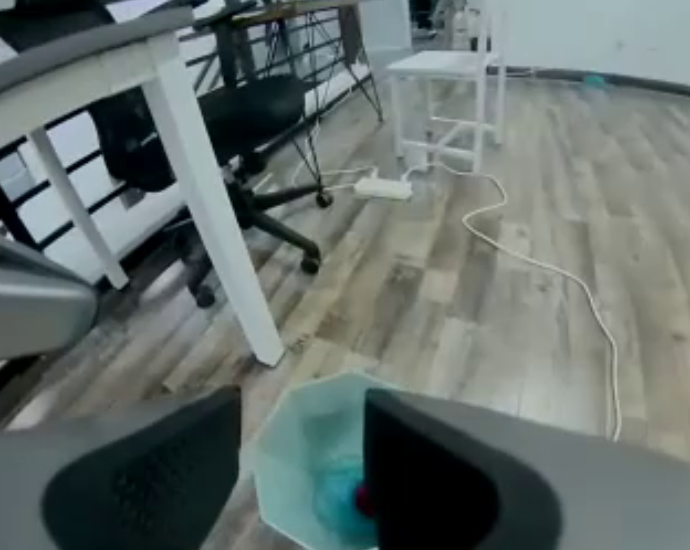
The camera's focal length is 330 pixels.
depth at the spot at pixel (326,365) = 78 cm
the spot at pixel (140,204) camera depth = 128 cm
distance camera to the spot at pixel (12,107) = 19 cm
